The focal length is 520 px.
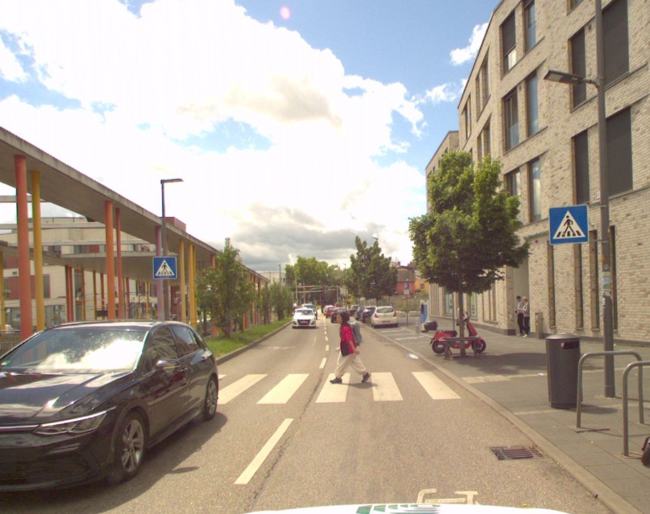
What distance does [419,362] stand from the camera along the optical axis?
1445 cm

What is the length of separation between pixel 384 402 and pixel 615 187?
38.1 ft

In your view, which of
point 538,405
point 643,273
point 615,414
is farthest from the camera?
point 643,273

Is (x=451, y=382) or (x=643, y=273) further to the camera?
(x=643, y=273)

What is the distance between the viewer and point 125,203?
23648mm

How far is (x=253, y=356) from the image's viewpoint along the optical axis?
17676 mm

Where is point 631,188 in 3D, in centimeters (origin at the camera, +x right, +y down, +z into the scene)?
(916, -201, 1463)

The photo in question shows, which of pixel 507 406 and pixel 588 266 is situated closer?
pixel 507 406

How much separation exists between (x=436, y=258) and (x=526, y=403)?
6380 mm

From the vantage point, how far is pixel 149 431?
530 cm

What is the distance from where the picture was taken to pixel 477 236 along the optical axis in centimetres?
1379

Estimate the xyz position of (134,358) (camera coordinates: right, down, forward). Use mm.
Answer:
(-2196, 1199, 6366)

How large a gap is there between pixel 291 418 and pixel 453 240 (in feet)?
24.5

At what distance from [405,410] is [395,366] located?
6.13 m

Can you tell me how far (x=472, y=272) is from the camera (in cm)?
1504

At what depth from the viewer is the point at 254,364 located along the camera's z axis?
15135 mm

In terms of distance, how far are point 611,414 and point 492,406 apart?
1.79 meters

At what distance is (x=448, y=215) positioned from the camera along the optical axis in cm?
1466

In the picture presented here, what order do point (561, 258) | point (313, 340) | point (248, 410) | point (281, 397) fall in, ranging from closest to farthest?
point (248, 410), point (281, 397), point (561, 258), point (313, 340)

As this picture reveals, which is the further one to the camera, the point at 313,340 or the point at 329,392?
the point at 313,340

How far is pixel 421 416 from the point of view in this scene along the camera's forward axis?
23.3ft

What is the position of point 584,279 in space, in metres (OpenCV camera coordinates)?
(8.80, 0.72, 16.58)

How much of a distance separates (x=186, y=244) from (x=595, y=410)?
30.9 m
